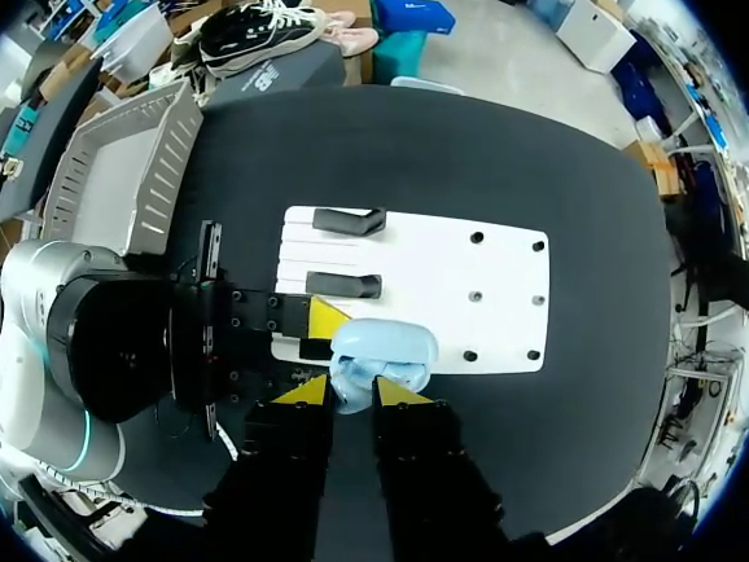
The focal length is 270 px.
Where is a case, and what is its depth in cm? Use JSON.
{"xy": [384, 345], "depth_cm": 11.1}
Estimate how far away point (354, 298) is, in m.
0.265
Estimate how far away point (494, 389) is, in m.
0.252
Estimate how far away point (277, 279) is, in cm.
27.8
